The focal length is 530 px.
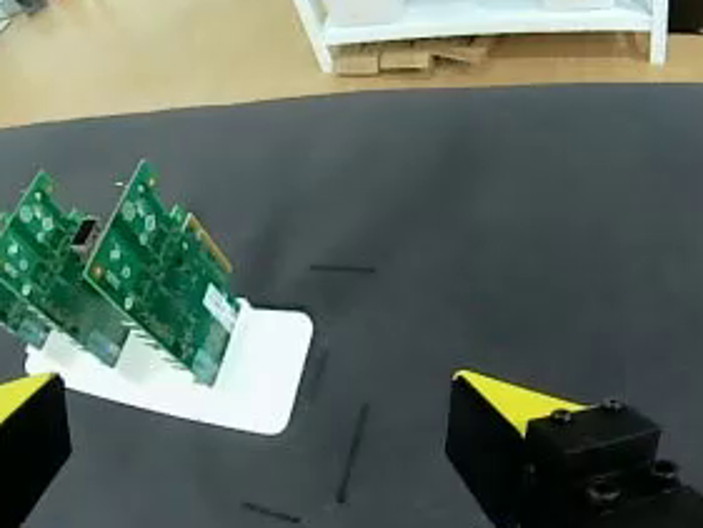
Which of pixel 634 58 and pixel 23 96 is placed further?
pixel 23 96

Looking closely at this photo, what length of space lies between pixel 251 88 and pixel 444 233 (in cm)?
166.4

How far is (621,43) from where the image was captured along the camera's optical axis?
4.737 feet

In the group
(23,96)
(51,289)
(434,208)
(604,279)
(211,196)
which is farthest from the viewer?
(23,96)

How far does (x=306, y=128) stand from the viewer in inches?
17.13

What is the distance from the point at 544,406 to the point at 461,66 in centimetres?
165.2

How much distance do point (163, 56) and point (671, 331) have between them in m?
2.398

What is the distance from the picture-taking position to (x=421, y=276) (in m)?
0.325

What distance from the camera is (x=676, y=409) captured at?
232 mm

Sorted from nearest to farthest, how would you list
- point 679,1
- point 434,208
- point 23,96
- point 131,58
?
point 434,208 < point 679,1 < point 131,58 < point 23,96

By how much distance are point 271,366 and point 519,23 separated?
142.7cm

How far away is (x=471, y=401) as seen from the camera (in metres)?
0.103

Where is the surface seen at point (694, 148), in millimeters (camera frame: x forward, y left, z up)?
(312, -247, 71)

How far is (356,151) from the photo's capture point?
40.2cm

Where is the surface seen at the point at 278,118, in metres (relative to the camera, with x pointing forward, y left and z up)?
(0.455, 0.064, 0.129)

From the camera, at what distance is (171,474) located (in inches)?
11.28

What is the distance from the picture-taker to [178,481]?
0.927ft

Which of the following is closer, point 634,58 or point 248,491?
point 248,491

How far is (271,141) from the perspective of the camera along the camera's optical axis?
0.440 m

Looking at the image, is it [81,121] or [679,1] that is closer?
[81,121]

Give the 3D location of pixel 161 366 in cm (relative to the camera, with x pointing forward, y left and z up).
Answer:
(32.9, 12.3, -7.0)

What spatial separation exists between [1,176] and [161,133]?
0.846 feet

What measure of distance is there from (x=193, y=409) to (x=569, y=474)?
0.900ft
